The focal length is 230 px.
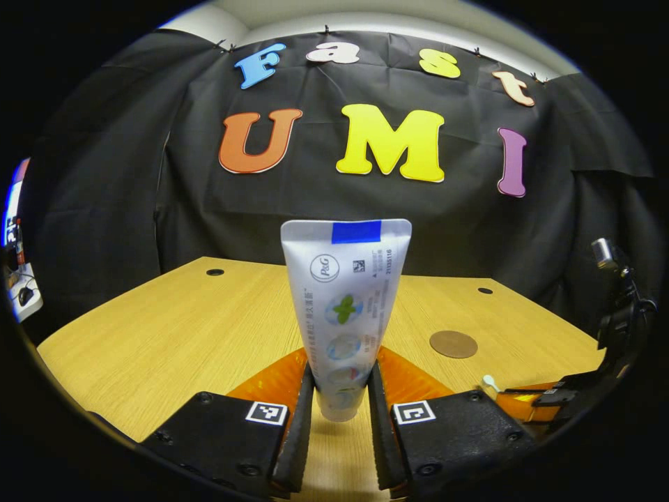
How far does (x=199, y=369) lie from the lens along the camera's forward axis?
20.8 centimetres

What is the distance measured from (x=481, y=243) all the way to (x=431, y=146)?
1.320 feet

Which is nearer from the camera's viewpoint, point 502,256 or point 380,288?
point 380,288

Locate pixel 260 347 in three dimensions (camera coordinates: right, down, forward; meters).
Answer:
(-0.109, 0.159, 0.285)

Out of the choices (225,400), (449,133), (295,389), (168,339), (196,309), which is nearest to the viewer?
(225,400)

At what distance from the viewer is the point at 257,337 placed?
30.8cm

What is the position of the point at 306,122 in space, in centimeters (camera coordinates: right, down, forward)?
(-9.5, -47.0, 60.4)

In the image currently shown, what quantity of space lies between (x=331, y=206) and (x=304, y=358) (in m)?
0.573

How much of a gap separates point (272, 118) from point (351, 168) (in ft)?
1.129

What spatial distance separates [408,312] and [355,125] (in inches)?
24.41

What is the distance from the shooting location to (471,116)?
0.542 meters

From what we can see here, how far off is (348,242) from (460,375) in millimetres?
308

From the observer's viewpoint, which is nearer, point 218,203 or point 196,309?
point 196,309

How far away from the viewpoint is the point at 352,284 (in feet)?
0.241

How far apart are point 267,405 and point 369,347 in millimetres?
52

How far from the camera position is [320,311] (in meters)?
0.077

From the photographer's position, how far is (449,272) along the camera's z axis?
0.685 meters

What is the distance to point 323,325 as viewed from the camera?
0.079 m

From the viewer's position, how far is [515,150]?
515mm

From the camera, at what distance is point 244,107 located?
1.948 feet

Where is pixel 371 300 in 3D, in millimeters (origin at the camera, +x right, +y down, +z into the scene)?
(13, 20, 77)

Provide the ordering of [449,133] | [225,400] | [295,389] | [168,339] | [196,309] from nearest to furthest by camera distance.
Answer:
[225,400], [295,389], [168,339], [196,309], [449,133]
